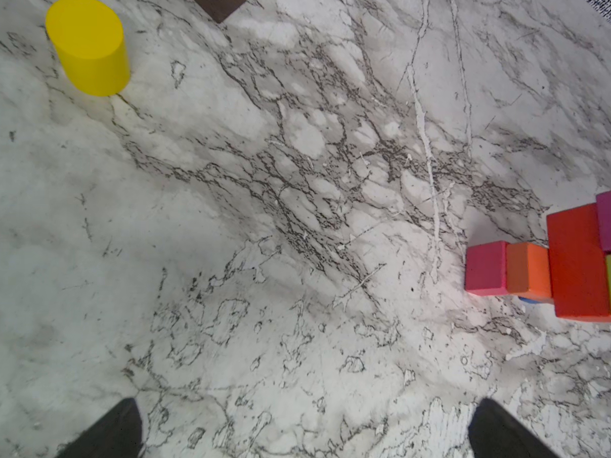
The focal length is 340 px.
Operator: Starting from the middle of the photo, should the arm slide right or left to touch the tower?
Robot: Right
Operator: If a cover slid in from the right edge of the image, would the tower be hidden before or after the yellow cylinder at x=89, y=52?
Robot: Before
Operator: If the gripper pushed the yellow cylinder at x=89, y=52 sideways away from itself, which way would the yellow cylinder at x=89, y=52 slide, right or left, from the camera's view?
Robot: Left
